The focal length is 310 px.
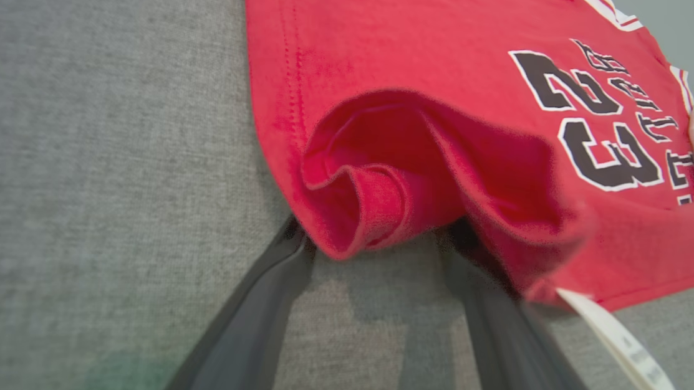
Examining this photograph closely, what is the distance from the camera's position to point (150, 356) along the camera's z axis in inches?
2.71

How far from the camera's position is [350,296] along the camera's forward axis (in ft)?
0.284

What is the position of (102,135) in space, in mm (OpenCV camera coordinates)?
(-66, -16, 83)

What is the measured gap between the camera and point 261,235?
8.5 centimetres

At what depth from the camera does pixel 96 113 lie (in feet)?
0.278

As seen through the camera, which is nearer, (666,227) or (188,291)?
(188,291)

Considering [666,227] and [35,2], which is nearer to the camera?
[35,2]

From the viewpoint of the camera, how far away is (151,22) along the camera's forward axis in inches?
4.00

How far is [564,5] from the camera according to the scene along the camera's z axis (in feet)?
0.806

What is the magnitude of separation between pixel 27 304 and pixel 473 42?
197mm

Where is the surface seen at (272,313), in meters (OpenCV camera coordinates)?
(-0.017, 0.026, 0.069)

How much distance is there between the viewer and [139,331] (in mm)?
70

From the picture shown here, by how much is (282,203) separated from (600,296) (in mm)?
128

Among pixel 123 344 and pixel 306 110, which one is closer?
pixel 123 344

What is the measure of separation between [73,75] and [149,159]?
1.37 inches

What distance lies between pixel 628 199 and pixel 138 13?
0.731 ft

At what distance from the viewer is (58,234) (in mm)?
72
